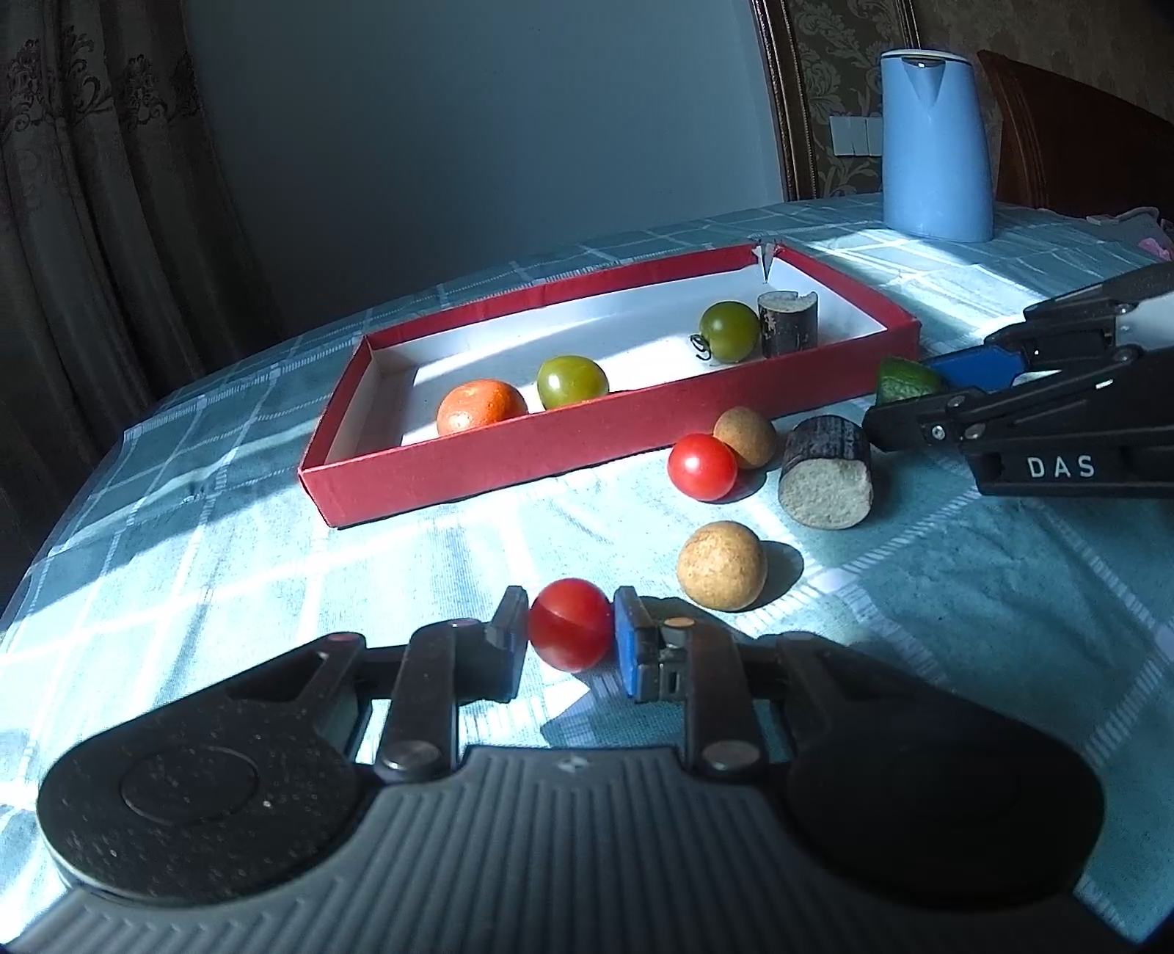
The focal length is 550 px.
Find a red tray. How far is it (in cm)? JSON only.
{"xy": [376, 459], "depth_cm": 22.3}
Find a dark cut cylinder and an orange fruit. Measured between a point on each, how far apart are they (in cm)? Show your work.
Dark cut cylinder: pixel (789, 316), depth ~ 27.3 cm
Orange fruit: pixel (483, 402), depth ~ 24.5 cm
Difference across the image ~ 16.6 cm
Depth difference = 27.3 - 24.5 = 2.8 cm
Distance = sqrt(difference across the image**2 + depth difference**2) = sqrt(16.6**2 + 2.8**2) = 16.8 cm
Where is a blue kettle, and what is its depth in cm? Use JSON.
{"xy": [935, 164], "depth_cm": 44.3}
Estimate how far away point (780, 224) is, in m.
0.587
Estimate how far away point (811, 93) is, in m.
0.851
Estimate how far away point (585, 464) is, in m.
0.244
